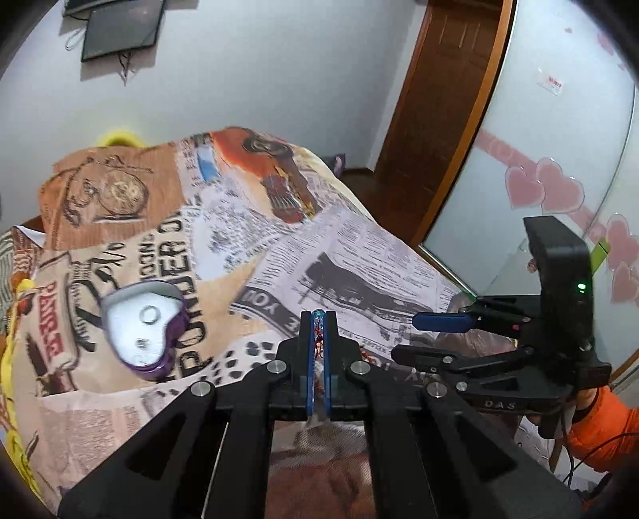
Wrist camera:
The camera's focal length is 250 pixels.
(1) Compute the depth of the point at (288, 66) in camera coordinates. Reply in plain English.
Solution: The camera is 45.8 inches from the point at (288, 66).
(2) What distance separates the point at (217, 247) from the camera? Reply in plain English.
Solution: Looks like 12.3 inches.
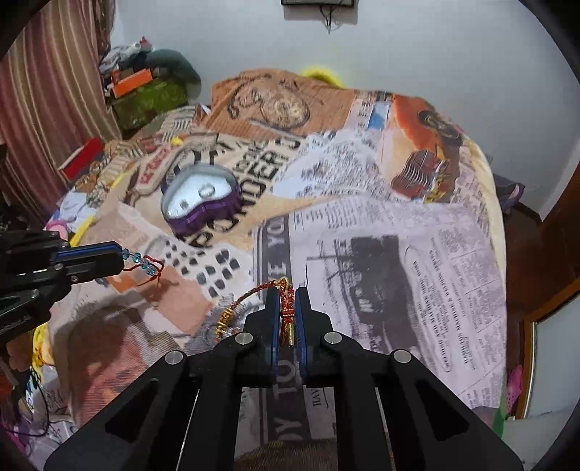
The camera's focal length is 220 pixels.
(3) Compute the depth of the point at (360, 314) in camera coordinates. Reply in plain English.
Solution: The camera is 6.3 inches from the point at (360, 314).
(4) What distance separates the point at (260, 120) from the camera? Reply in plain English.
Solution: Looks like 19.2 inches.
